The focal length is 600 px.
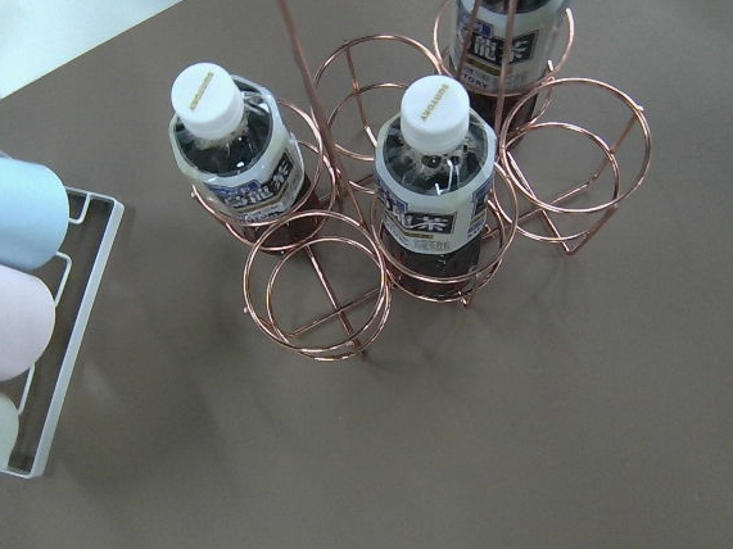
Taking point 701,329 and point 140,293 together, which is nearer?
point 701,329

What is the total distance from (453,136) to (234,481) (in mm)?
316

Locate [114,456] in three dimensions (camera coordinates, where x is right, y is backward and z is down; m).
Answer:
(-0.196, -0.459, 0.142)

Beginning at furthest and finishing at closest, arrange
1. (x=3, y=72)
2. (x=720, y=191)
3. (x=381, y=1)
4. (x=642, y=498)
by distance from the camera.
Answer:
(x=3, y=72) > (x=381, y=1) > (x=720, y=191) > (x=642, y=498)

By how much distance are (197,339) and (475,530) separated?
0.25m

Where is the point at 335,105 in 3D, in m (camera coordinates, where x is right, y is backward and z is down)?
(-0.026, -0.506, -0.142)

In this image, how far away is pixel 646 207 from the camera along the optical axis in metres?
0.46

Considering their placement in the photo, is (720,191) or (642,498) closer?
(642,498)

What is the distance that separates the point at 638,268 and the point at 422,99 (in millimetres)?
273

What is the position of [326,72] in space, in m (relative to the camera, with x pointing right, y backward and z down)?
(-0.034, -0.513, -0.173)

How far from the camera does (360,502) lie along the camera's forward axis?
434 mm

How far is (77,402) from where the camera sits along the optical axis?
47.1cm

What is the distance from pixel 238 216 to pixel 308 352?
0.411 feet

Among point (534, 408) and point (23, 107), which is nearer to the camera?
point (534, 408)

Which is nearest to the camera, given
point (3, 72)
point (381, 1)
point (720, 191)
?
point (720, 191)

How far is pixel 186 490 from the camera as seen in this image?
17.65 inches

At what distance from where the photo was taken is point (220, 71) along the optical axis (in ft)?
0.89

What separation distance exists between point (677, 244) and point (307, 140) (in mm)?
300

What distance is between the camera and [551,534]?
1.370 ft

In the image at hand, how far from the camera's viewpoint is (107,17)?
66.2 centimetres

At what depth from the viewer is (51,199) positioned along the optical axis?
1.313 feet

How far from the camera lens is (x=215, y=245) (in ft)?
1.60

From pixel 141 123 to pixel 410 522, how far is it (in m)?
0.40
